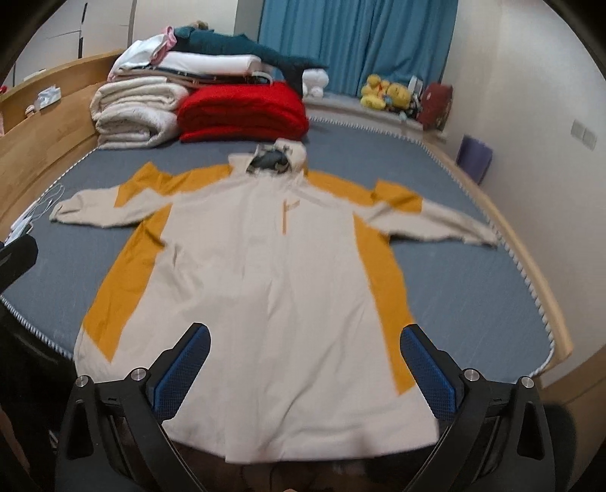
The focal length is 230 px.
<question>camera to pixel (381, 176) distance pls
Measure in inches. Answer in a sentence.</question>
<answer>Along the camera's viewing axis, pixel (381, 176) is 32.5 in out.</answer>
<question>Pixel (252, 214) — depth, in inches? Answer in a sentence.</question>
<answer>From where the picture was taken, pixel (252, 214) is about 21.3 in away.</answer>
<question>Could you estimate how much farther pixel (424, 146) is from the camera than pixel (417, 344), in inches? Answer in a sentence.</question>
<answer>Subtracting the depth of pixel (417, 344) from that of pixel (424, 146) gives 47.3 in.</answer>
